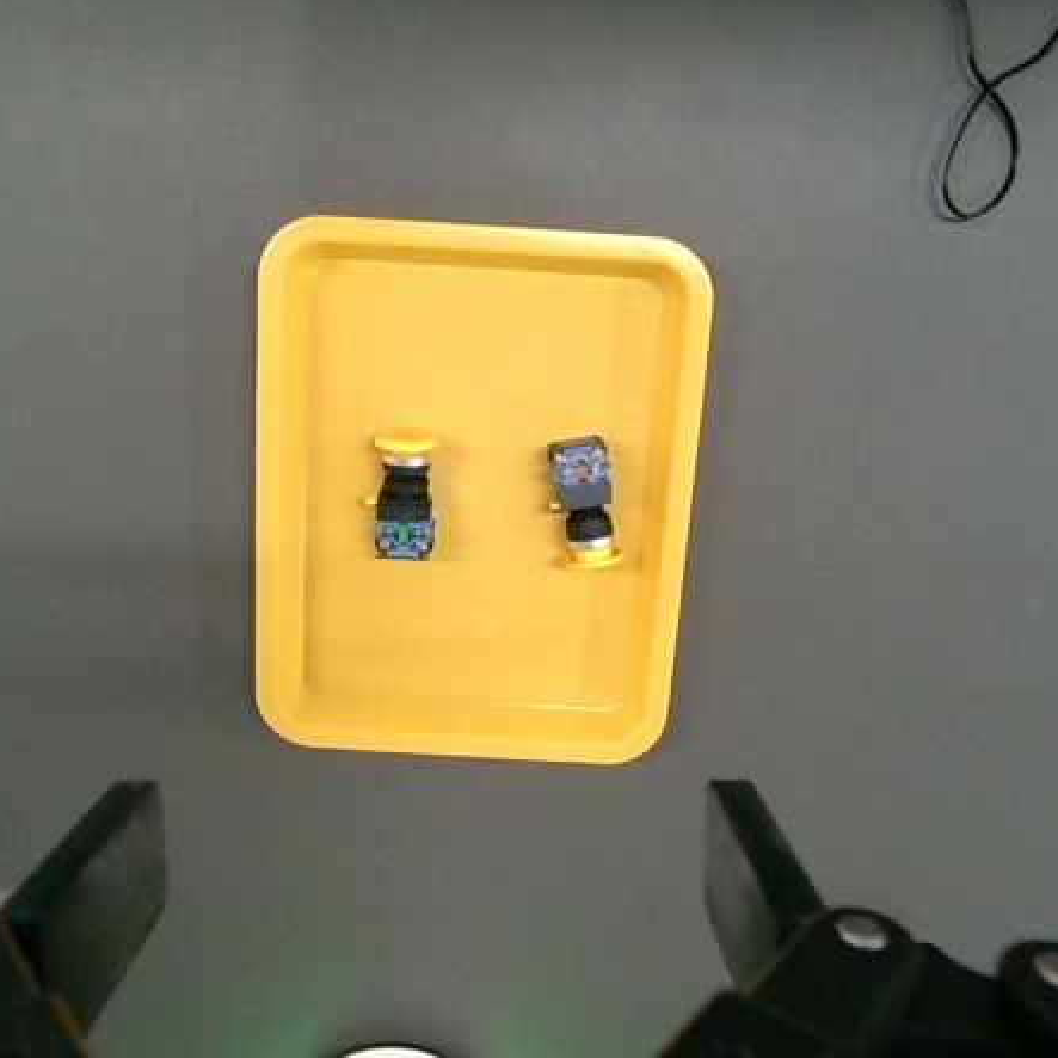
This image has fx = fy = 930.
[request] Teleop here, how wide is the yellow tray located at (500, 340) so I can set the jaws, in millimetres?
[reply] 265
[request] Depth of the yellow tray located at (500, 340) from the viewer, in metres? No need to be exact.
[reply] 0.57
